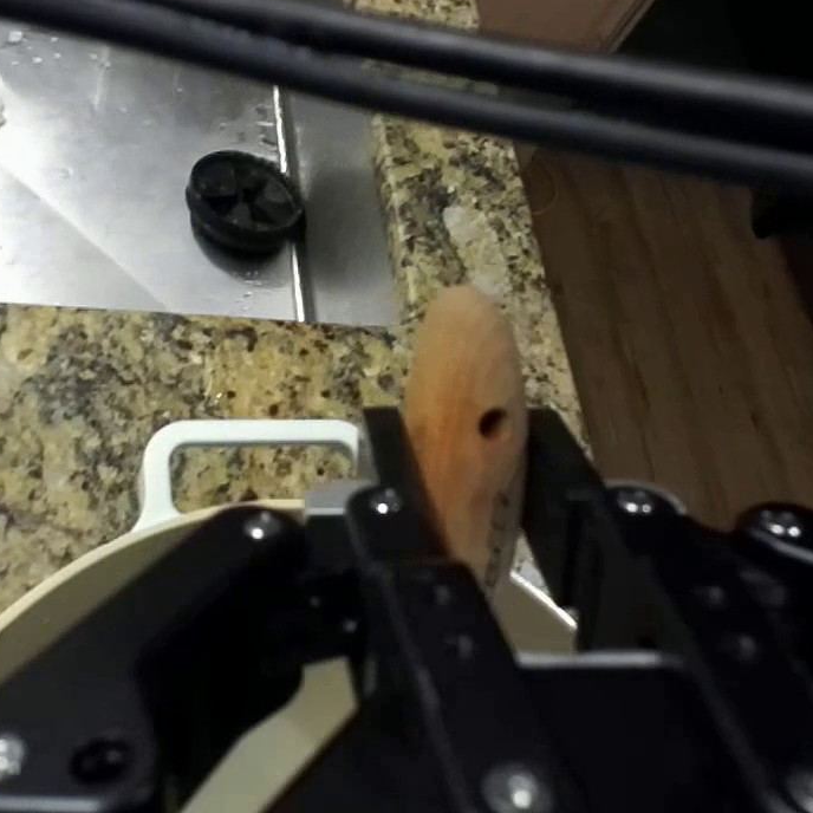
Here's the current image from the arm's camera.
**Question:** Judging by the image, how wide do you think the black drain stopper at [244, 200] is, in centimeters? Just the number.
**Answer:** 8.6

